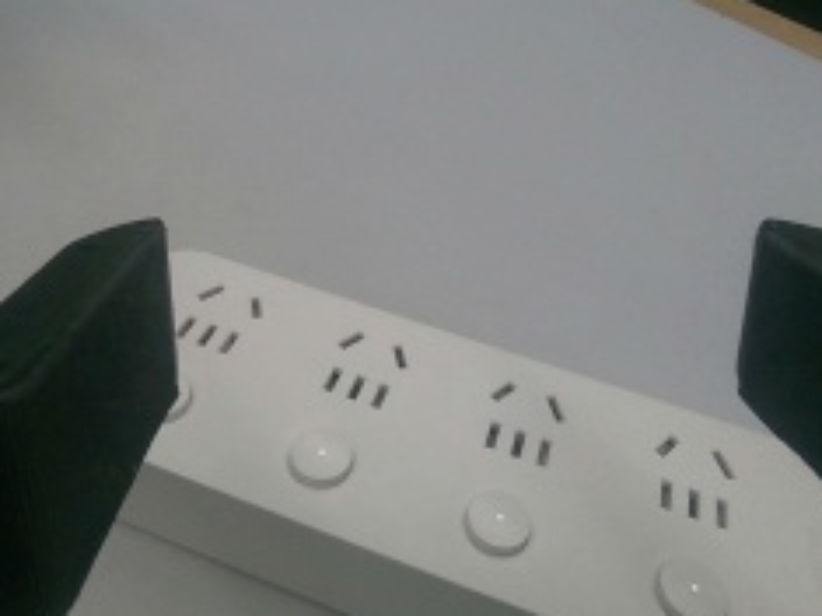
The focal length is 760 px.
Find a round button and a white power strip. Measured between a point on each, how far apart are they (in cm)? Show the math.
Round button: at (498, 523), depth ≈ 16.6 cm
White power strip: at (445, 484), depth ≈ 17.4 cm
Offset across the image ≈ 1.2 cm
Depth offset = 17.4 - 16.6 = 0.8 cm
Distance = sqrt(offset across the image^2 + depth offset^2) = sqrt(1.2^2 + 0.8^2) = 1.4 cm
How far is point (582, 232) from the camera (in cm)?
30.3
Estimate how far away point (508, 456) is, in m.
0.182
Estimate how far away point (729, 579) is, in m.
0.163
